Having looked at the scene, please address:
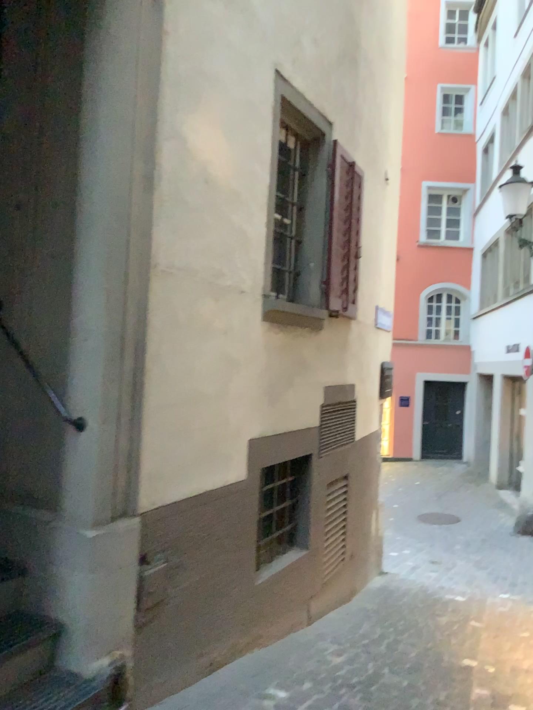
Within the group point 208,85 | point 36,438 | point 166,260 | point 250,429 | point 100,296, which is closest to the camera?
point 100,296

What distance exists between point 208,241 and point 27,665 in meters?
2.01

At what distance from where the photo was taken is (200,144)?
115 inches

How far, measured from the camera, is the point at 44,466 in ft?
8.23

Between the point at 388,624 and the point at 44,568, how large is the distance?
3232mm

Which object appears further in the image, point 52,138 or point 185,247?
point 185,247

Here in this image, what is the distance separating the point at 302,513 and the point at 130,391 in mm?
2120

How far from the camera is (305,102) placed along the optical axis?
4.02m

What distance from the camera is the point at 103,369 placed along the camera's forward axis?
7.79 feet

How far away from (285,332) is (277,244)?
58 centimetres

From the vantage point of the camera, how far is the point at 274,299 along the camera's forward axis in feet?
12.2

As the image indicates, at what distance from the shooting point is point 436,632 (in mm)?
4641

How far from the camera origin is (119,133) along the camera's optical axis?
7.99 feet

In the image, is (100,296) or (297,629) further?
(297,629)

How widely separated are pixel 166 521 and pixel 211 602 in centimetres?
69

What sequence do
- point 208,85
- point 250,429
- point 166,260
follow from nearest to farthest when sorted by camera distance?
point 166,260 → point 208,85 → point 250,429

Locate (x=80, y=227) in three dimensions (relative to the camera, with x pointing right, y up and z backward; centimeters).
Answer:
(-76, 49, -242)

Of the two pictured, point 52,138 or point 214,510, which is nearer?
point 52,138

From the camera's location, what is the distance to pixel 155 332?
2.68 metres

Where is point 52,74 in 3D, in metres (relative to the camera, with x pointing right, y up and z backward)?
(-0.94, 1.21, -2.62)

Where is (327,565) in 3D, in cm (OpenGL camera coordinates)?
(49, -174, -470)

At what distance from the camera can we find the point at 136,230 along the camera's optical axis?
99.1 inches

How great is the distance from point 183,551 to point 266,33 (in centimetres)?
295
